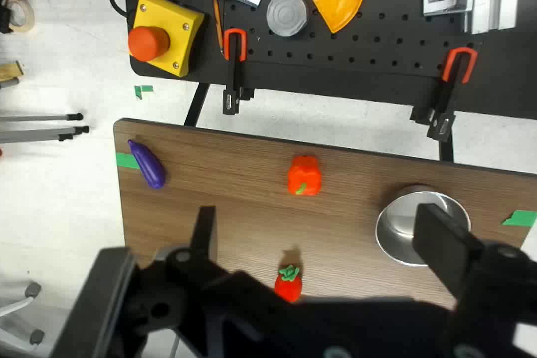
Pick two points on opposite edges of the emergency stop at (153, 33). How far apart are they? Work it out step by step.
Real size ≈ 7.2 cm
Endpoints: (132, 27), (192, 44)
Size in pixels = √((192 − 132)² + (44 − 27)²) = 62 px
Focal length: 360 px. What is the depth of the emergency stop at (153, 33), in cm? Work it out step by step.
Distance from the camera = focal length × real size ÷ size in pixels = 360 × 7.2 ÷ 62 = 41.8 cm
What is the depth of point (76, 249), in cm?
180.6
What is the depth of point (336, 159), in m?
0.534
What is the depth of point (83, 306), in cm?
9.1
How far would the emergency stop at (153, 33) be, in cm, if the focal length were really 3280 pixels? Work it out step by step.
Distance from the camera = focal length × real size ÷ size in pixels = 3280 × 7.2 ÷ 62 = 380.9 cm
